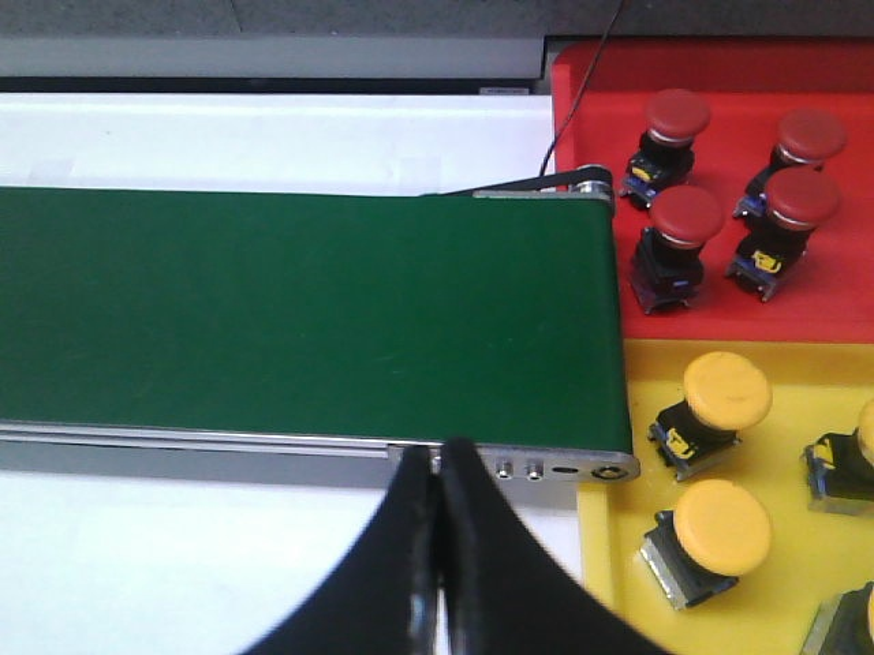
[request] What gripper opening do I need for the red button near (678, 112) in inches?
[reply] 1.4
[request] What's the distance to the red button near (678, 112) from the camera position in inches?
[reply] 15.7
[request] Tell me how far it is between the red tray near (754, 81) and the yellow tray near (821, 558). Use inches.
[reply] 13.5
[request] Tell me how far into the scene the yellow tray near (821, 558) sits, measured from the camera. Use inches.
[reply] 13.1
